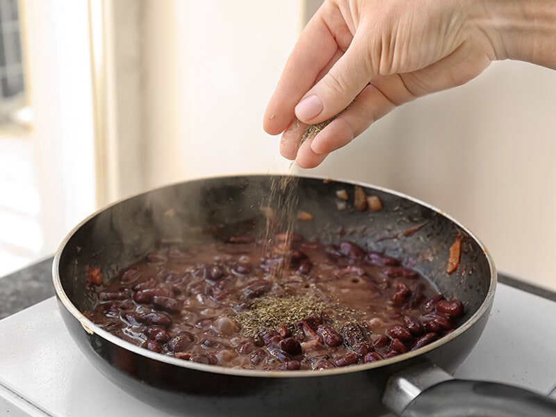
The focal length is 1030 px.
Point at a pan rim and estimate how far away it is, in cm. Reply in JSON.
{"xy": [247, 371], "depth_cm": 59.2}
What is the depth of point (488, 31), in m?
0.743
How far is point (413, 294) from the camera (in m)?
0.788
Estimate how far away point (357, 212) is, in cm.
88.1
